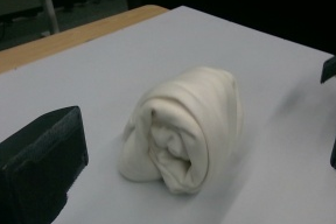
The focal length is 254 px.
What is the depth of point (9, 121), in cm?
27.9
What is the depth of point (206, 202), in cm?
23.0
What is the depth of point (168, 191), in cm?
23.5
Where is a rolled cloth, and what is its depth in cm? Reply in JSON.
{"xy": [186, 130], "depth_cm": 17.6}
